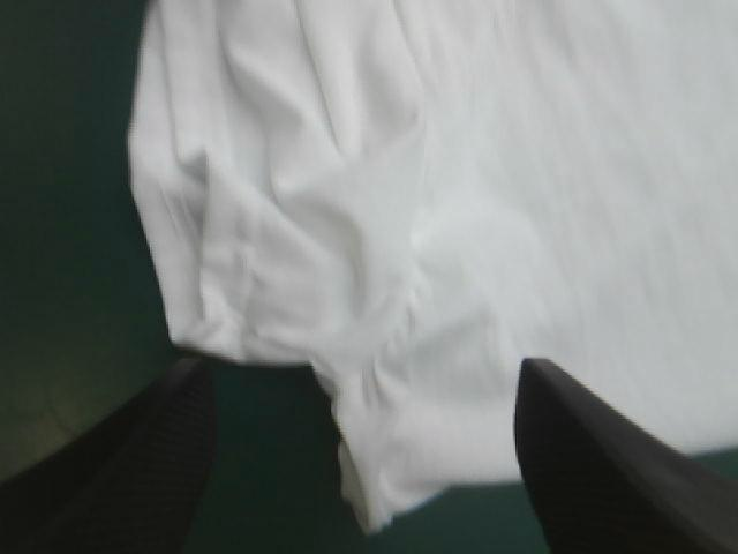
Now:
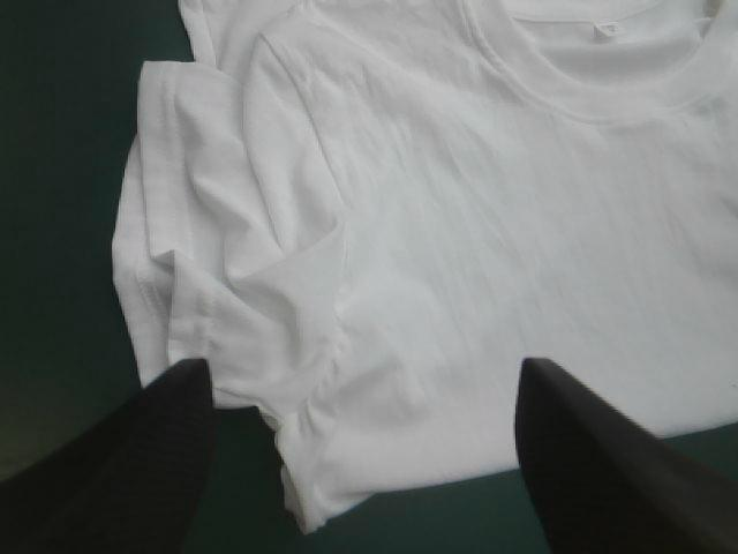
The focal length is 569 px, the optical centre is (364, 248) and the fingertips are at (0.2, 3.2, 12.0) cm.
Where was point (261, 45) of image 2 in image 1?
out of view
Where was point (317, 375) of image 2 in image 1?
[387, 327]
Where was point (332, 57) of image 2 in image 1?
out of view
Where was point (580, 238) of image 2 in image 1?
[731, 156]
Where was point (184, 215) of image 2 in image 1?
[219, 105]
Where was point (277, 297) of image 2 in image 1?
[337, 219]
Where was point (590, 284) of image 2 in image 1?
out of view
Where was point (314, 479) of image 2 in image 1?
[380, 463]
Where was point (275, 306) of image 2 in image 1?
[334, 232]
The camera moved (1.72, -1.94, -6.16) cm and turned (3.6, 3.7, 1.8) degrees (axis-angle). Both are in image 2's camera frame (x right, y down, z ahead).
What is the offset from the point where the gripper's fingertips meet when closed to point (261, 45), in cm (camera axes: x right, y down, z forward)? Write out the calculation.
Match in image 1: out of view, so can't triangulate
Depth ≈ 28.7 cm
Right of the camera = (x - centre x) × depth / focal length = (261 - 364) × 28.7 / 569 = -5.2 cm
Down from the camera = (y - centre y) × depth / focal length = (45 - 248) × 28.7 / 569 = -10.2 cm
From the fingertips = (right, down, depth) - fingertips = (-5.2, -10.2, 28.7) - (0.2, 3.2, 12.0) = (-5.4, -13.4, 16.7) cm
If I closed now, would that point be between the fingertips? no
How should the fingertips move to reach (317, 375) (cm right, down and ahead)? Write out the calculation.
Match in image 1: (387, 327)
Lens distortion: small
Corrected for the turn = (387, 327) rotated by (-3.6, -3.7, -1.8) degrees = (353, 364)
Shift in x = 353 - 317 = 36 px
Pixels from centre = 353 - 364 = -11 px
Depth = (focal length × move right - pixels from centre × move ahead) / shift = (569 × 1.72 - (-11) × (-6.16)) / 36 = (978.68 - 67.76) / 36 = 910.92 / 36 = 25.3 cm
Right of the camera = (x - centre x) × depth / focal length = (317 - 364) × 25.3 / 569 = -2.1 cm
Down from the camera = (y - centre y) × depth / focal length = (375 - 248) × 25.3 / 569 = 5.6 cm
From the fingertips = (right, down, depth) - fingertips = (-2.1, 5.6, 25.3) - (0.2, 3.2, 12.0) = (-2.3, 2.4, 13.3) cm
If I closed now, would that point be between the fingertips? no
